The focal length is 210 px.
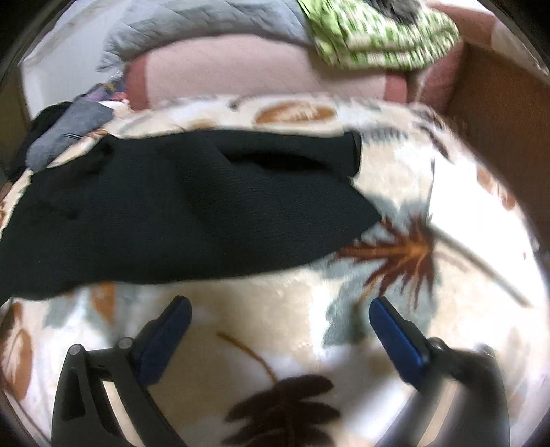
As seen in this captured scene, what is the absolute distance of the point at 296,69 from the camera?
1.264 ft

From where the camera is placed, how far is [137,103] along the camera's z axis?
38.8 centimetres

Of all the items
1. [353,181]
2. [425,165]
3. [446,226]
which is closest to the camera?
[446,226]

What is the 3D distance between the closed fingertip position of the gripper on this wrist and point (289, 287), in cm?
0.7

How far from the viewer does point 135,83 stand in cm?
35.1

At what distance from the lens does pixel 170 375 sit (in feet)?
0.289

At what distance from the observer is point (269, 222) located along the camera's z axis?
129 millimetres

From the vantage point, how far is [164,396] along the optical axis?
0.259ft

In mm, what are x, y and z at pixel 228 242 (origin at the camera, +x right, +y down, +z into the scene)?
(-32, 3, 127)

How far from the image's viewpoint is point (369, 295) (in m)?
0.127

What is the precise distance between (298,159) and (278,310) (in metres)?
0.123

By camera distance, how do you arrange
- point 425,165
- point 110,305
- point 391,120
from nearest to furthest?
point 110,305
point 425,165
point 391,120

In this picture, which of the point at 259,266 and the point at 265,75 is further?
the point at 265,75

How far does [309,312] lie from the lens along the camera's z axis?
0.394 ft

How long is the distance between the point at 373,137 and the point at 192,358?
0.329 meters

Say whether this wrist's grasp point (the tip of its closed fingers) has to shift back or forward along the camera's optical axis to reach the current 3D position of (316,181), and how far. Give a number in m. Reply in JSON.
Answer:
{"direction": "forward", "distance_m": 0.038}

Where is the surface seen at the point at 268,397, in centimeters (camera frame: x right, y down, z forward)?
(-0.6, 8.4, 8.7)

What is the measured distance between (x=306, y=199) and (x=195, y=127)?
0.747ft

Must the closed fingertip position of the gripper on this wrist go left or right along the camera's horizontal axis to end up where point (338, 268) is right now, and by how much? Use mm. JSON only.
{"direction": "right", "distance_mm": 38}

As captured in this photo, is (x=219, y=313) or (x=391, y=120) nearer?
(x=219, y=313)

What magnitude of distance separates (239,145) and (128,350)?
15.2 centimetres

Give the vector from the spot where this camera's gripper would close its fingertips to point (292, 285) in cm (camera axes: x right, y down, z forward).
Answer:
(0.7, -0.6, 0.1)

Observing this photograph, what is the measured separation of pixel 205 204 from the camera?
0.128 metres

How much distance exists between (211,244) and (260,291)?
42 mm

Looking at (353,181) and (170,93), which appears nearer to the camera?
(353,181)

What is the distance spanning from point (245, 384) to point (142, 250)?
100mm

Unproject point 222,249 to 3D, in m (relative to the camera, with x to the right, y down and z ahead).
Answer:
(-0.035, 0.007, 0.127)
